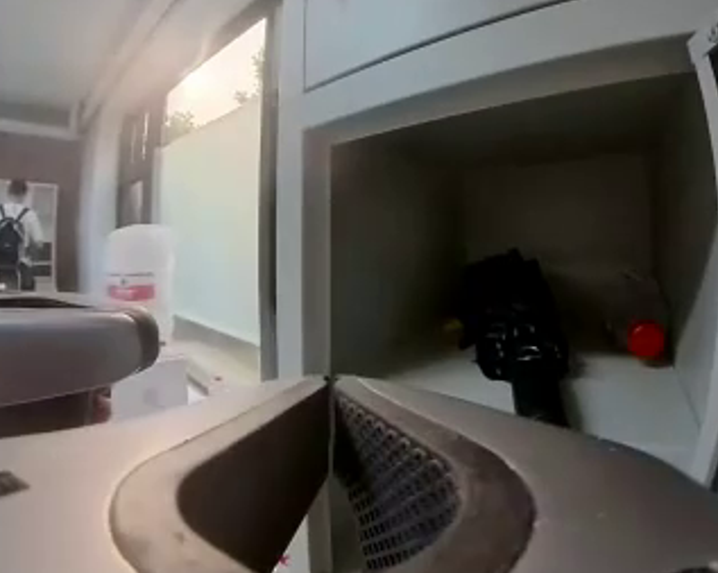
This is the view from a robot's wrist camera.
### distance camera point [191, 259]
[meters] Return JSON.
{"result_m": 2.03}

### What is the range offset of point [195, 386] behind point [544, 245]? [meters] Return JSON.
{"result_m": 1.33}

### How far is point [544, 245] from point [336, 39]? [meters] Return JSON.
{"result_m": 0.43}

